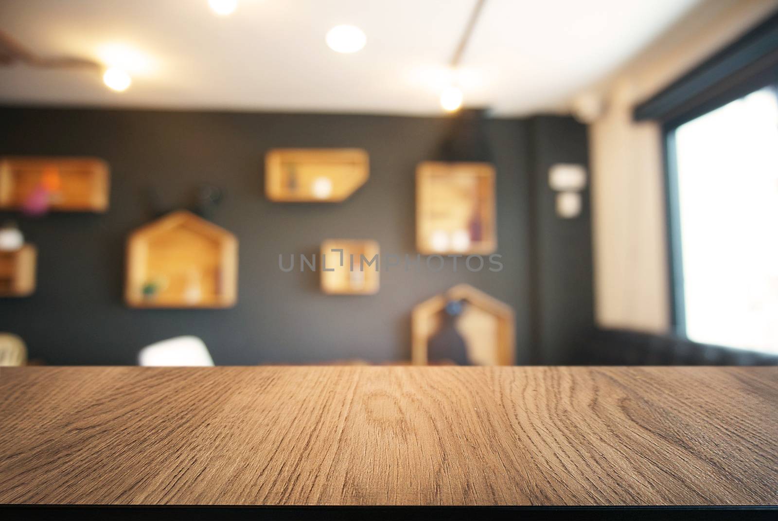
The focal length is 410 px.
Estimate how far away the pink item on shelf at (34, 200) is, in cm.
319.9
